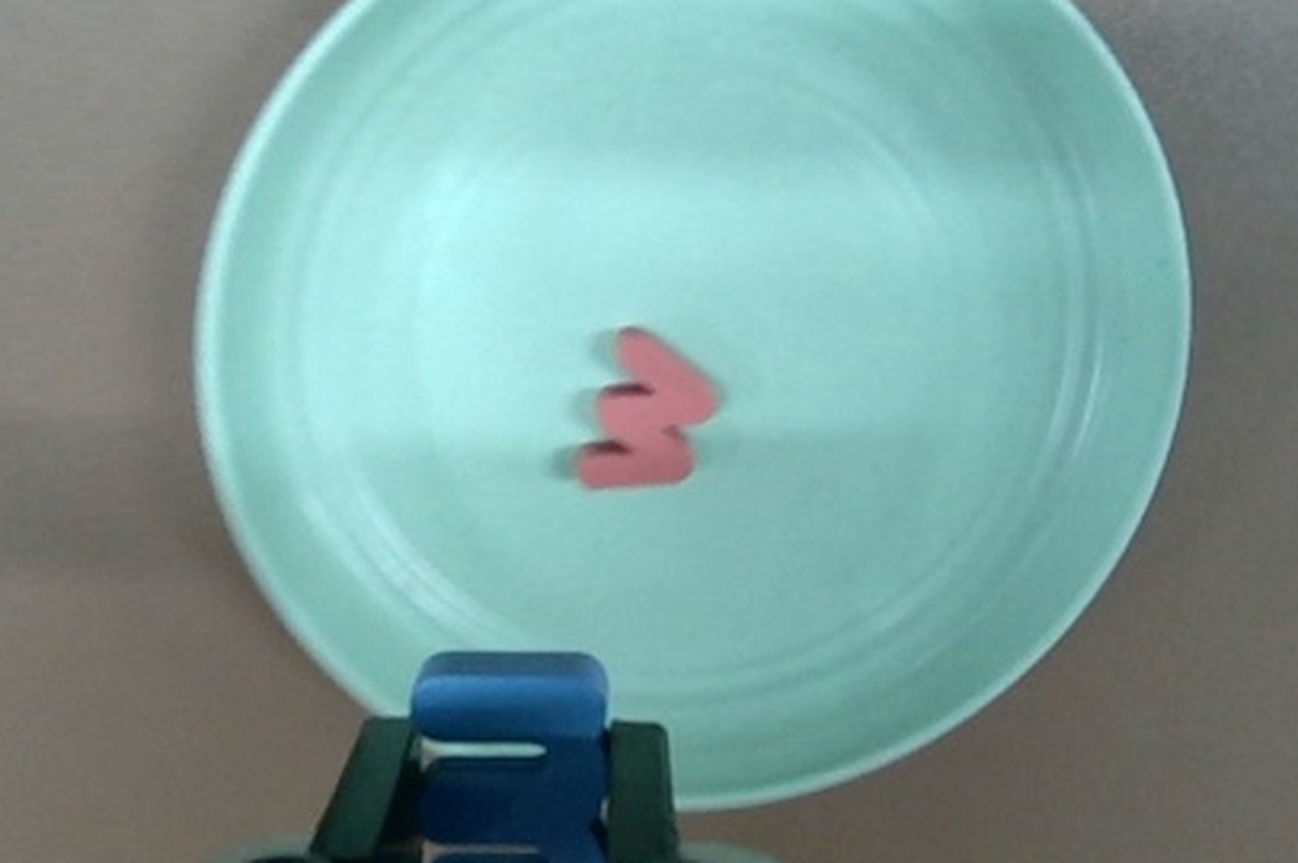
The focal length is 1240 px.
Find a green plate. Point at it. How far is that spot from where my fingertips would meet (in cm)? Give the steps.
Where the fingertips would meet: pixel (510, 830), depth ≈ 16.4 cm
Green plate: pixel (740, 107), depth ≈ 25.6 cm
Ahead = object depth - fingertip depth = 25.6 - 16.4 = 9.2 cm
Right of the fingertips ≈ 4.2 cm
Down from the fingertips ≈ -11.5 cm
Total distance = √(ahead² + right² + down²) = √(9.2² + 4.2² + (-11.5)²) = 15.3 cm
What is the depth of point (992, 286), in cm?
26.9
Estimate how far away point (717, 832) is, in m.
0.313
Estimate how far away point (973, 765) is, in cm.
31.3
